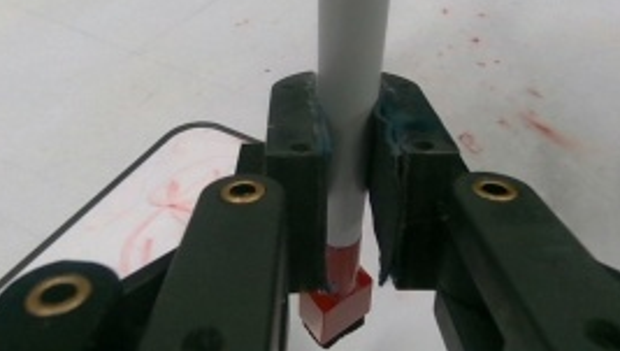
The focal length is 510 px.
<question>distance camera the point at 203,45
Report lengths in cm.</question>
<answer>30.2</answer>
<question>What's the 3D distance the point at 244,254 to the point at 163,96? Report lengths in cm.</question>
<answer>21.9</answer>
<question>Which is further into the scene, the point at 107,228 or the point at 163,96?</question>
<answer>point at 163,96</answer>
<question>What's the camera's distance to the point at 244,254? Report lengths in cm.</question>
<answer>6.5</answer>
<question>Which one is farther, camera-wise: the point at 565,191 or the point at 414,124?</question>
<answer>point at 565,191</answer>
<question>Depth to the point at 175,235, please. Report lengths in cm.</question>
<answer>20.0</answer>
